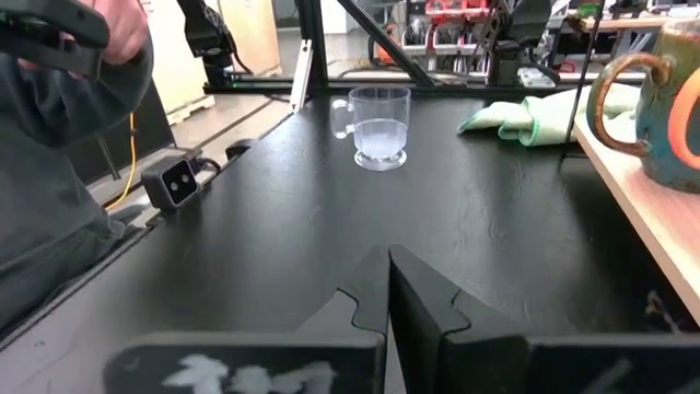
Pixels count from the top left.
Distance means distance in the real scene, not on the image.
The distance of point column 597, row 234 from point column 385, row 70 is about 59.5 cm.
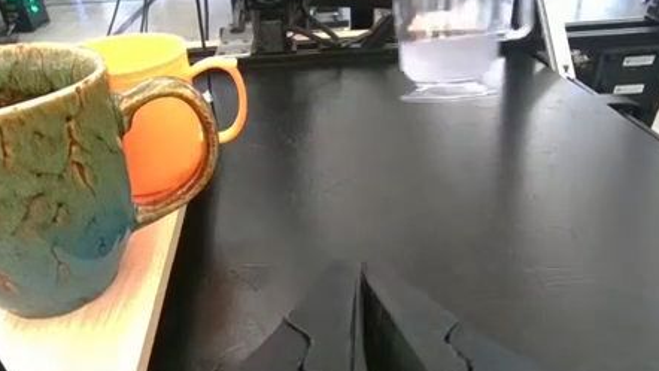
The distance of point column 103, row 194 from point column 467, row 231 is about 24.4 cm.
